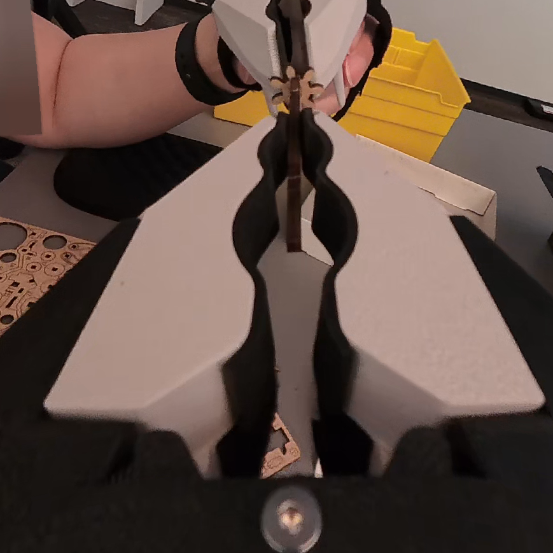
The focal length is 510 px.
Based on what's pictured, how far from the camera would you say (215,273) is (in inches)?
3.39

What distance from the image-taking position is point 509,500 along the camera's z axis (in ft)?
0.187

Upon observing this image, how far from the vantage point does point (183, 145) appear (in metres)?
0.498

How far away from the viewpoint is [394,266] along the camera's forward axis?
0.085m

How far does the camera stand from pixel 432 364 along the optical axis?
0.238ft

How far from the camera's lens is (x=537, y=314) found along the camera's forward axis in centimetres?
7.8

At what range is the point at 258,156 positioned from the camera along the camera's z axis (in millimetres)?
112

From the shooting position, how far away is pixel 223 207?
0.321ft
